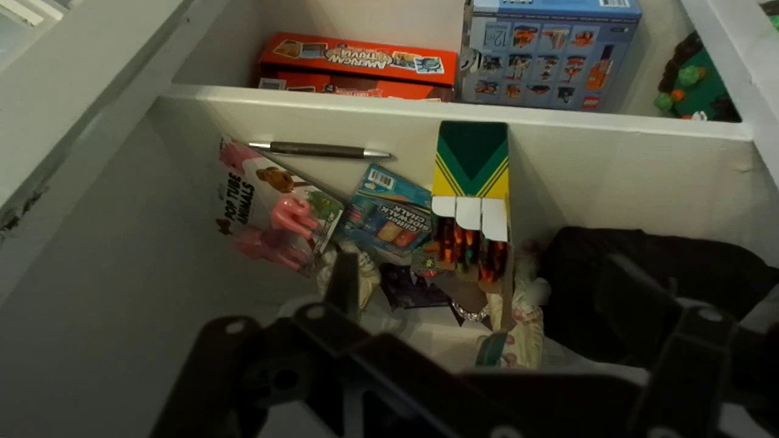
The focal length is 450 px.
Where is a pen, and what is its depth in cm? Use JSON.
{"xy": [322, 149], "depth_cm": 41.8}
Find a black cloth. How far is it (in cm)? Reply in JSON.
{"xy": [586, 280], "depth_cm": 43.8}
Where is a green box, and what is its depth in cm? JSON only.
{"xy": [471, 161], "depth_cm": 34.6}
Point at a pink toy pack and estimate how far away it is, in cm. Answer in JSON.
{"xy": [274, 207], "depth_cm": 48.2}
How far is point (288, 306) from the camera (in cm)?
71.9
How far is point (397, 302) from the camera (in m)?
0.622
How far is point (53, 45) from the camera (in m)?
0.311
